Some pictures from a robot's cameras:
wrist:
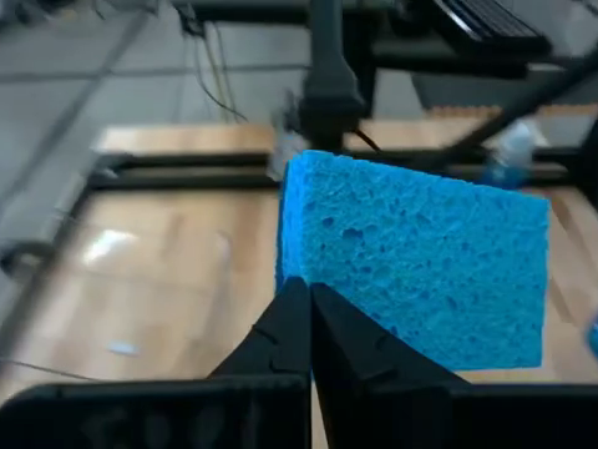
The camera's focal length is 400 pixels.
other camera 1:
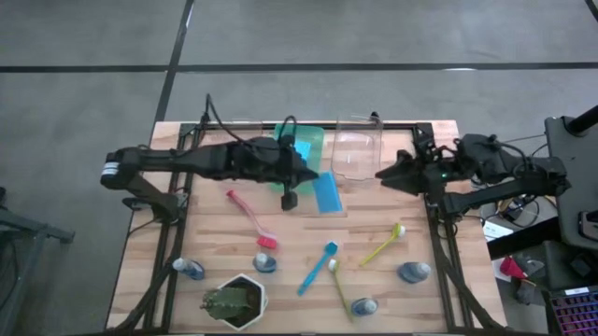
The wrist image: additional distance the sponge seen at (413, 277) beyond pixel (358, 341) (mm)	64
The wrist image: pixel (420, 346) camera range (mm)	136
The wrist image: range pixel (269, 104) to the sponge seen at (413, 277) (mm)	2382
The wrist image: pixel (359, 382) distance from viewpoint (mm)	63
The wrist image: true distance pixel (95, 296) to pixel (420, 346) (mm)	456
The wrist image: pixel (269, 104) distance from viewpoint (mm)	2393
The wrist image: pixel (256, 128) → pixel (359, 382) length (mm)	687
